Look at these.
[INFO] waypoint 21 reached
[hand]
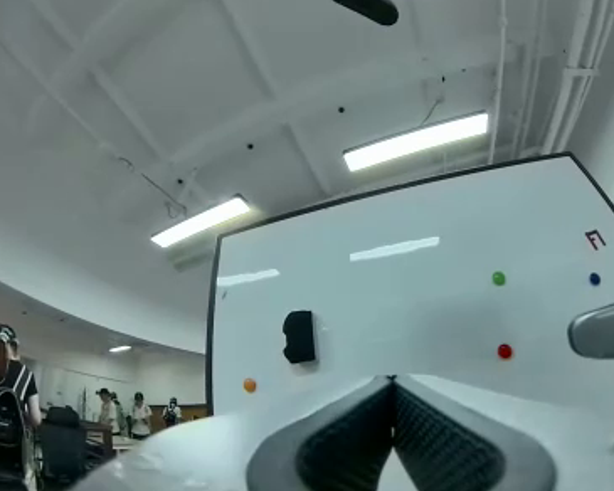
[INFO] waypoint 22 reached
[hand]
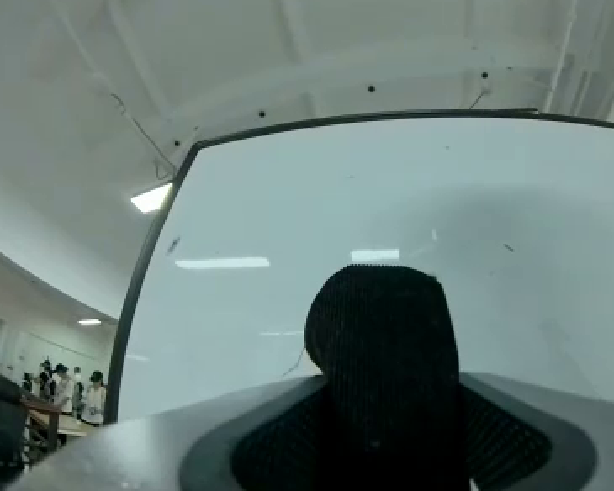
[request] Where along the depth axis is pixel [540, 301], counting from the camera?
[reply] 6.1 in
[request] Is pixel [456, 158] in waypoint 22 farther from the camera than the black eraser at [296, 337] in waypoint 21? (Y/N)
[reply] N
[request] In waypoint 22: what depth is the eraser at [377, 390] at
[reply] 3.1 in
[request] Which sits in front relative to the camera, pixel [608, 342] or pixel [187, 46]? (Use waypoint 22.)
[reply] pixel [608, 342]
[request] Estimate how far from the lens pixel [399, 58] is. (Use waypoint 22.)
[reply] 69.5 in
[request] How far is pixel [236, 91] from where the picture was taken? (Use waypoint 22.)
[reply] 90.2 in
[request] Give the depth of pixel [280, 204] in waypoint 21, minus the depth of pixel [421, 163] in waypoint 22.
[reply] 133.2 in
